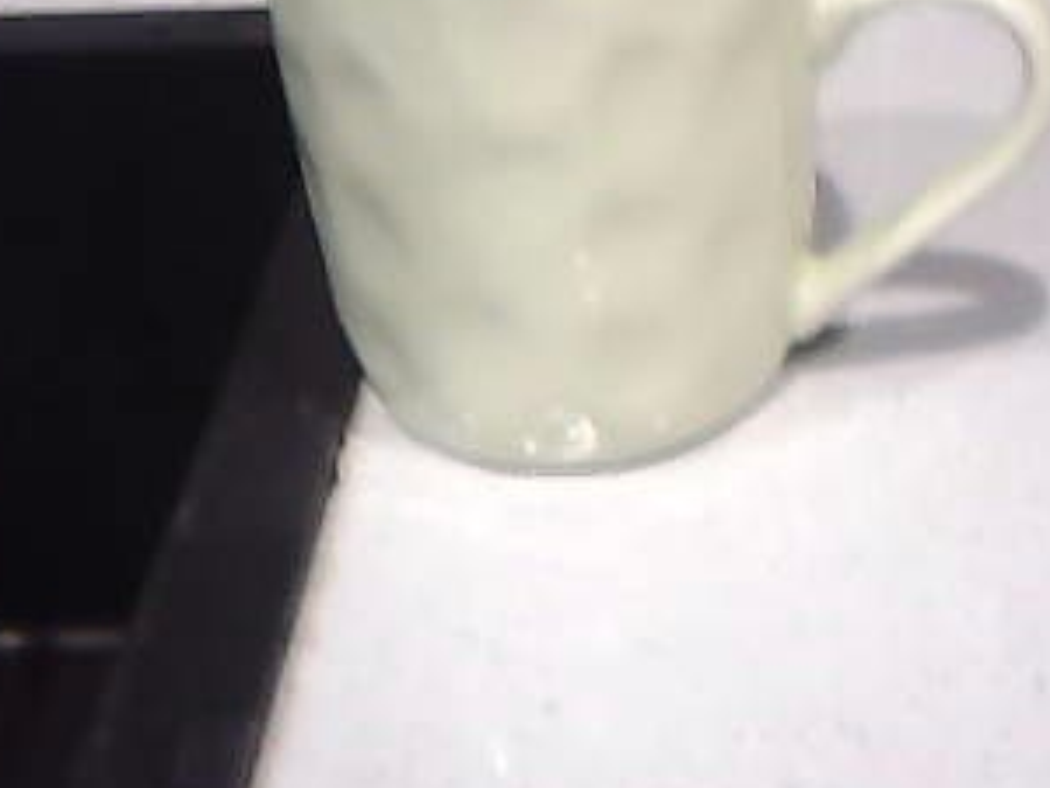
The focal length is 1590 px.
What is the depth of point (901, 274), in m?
0.313
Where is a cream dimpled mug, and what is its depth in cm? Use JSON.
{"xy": [554, 127], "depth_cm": 22.6}
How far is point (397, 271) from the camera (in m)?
0.254
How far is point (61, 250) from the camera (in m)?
0.443
